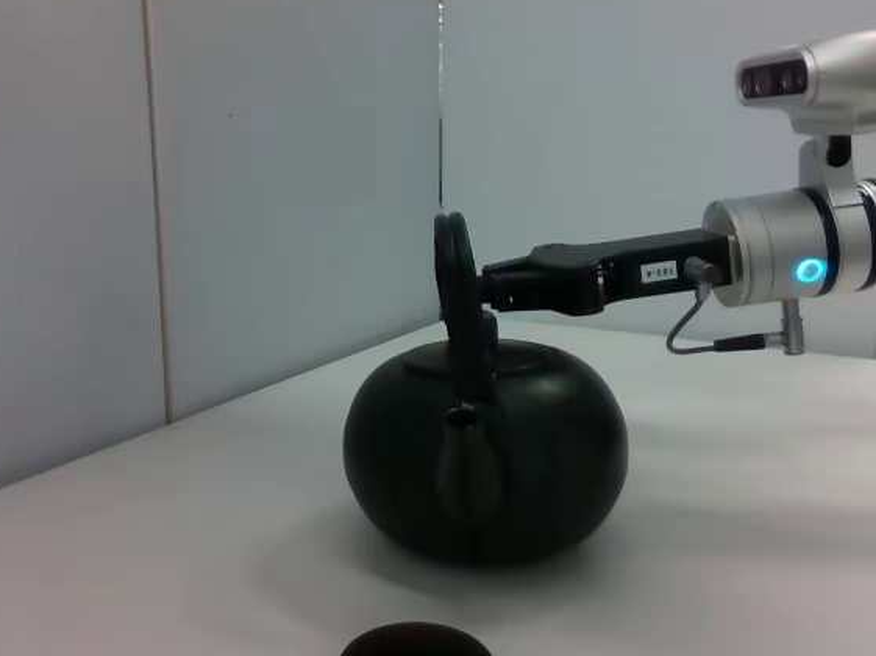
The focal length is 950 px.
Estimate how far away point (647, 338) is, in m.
0.872
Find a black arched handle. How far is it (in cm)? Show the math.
Location: (472, 344)
Edges: (449, 216), (481, 402)
Apparent size = sqrt((481 - 449)^2 + (402 - 216)^2) = 189 px
True size: about 8.2 cm
Depth = focal length * true size / apparent size = 950 * 8.2 / 189 = 41.2 cm
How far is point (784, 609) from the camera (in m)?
0.394
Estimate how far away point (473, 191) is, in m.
0.947
